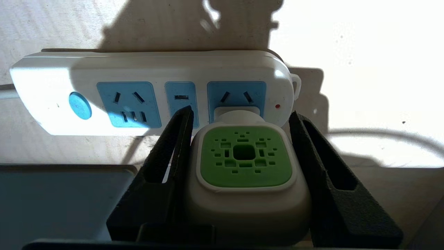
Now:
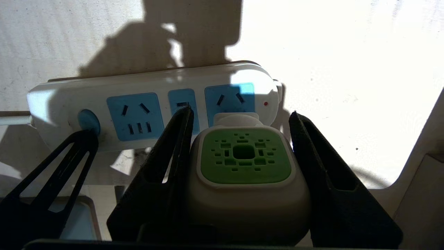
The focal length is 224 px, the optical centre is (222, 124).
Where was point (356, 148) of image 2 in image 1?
[403, 122]
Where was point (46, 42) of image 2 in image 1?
[28, 19]
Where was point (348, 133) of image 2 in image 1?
[391, 103]
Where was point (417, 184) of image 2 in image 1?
out of view
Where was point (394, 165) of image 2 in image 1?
out of view
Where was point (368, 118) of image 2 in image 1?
[422, 84]
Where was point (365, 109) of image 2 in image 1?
[418, 72]
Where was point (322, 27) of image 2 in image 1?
out of view
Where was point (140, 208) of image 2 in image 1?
on the gripper
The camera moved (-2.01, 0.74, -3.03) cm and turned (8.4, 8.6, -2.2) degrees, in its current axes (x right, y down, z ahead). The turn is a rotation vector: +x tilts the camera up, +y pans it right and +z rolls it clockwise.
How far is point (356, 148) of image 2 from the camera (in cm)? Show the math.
In image 1: (403, 122)
Lens distortion: small
Corrected for the turn = (403, 122) rotated by (-8.4, -8.6, 2.2) degrees = (354, 159)
Parallax in y = 159 - 148 = 11 px
Pixels from centre = 159 - 124 = 35 px
Depth = (focal length · move down - pixels from centre · move ahead) / parallax = (224 · 0.74 - 35 · (-3.03)) / 11 = (165.76 - (-106.05)) / 11 = 271.81 / 11 = 24.7 cm
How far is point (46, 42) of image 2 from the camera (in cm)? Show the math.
In image 1: (28, 19)
Lens distortion: small
Corrected for the turn = (28, 19) rotated by (-8.4, -8.6, 2.2) degrees = (-20, 36)
Parallax in x = -20 - 46 = -66 px
Pixels from centre = -20 - 222 = -242 px
Depth = (focal length · move right - pixels from centre · move ahead) / parallax = (224 · (-2.01) - (-242) · (-3.03)) / (-66) = (-450.24 - 733.26) / (-66) = -1183.5 / (-66) = 17.9 cm
